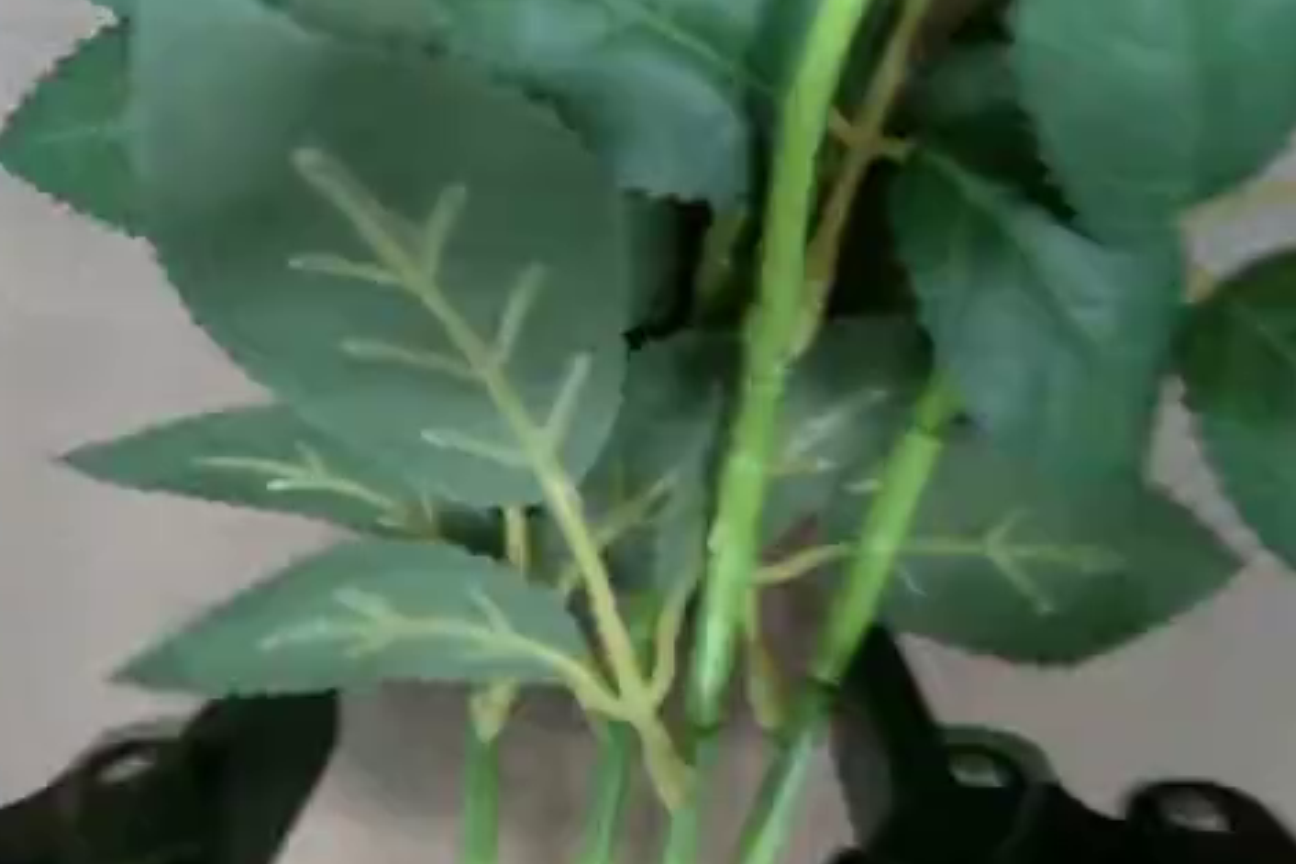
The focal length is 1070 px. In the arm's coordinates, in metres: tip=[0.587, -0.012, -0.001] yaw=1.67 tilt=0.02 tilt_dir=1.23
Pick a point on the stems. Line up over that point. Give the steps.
Stems: pixel (736, 551)
Going straight down, the gripper lands at: (589, 641)
Offset right in the picture ≈ 0.019 m
Offset up in the picture ≈ 0.027 m
Picture right, in the arm's axes = (cos(yaw), sin(yaw)) = (cos(1.67), sin(1.67)) = (-0.099, 0.995)
Picture up, in the arm's axes = (-sin(yaw), cos(yaw)) = (-0.995, -0.099)
Move = offset right × picture right + offset up × picture up = 0.019 × (-0.099, 0.995) + 0.027 × (-0.995, -0.099) = (-0.029, 0.016) m
New position = tip + move = (0.587, -0.012) + (-0.029, 0.016) = (0.558, 0.004) m
Length of the move = √((-0.029)² + 0.016²) = 0.033 m
Lined up to begin with (within 0.02 m)? 0.033 ≥ 0.02, so no
